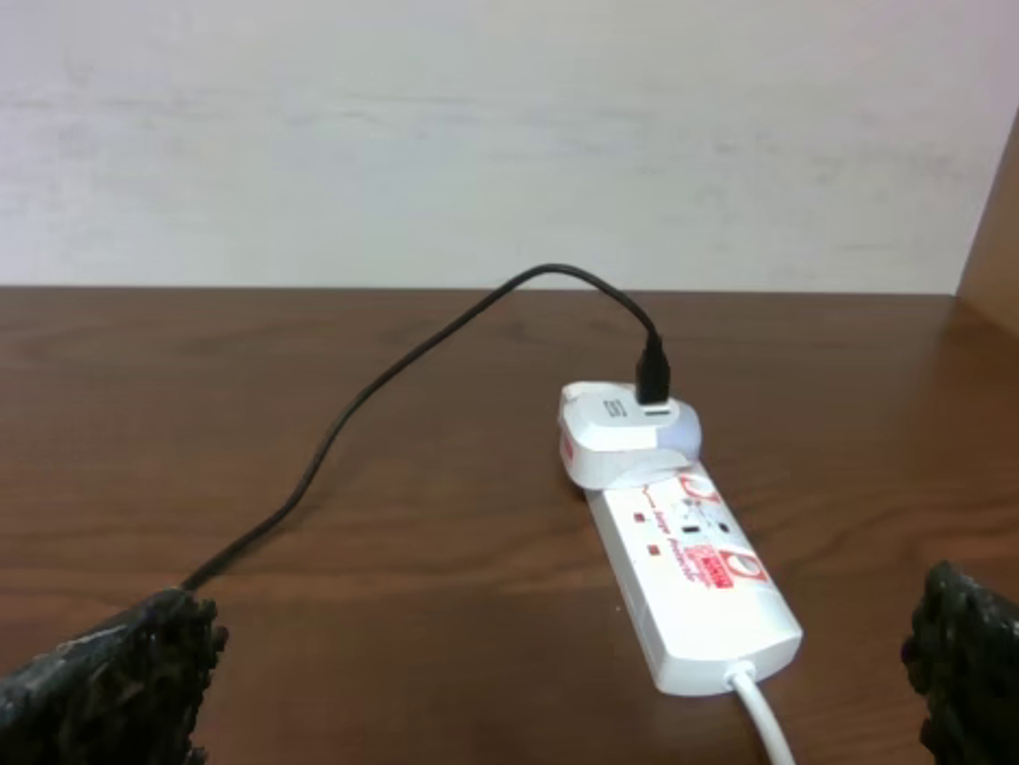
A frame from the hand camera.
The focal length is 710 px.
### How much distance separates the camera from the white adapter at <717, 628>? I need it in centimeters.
28.6 cm

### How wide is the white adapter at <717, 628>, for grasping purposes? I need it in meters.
0.066 m

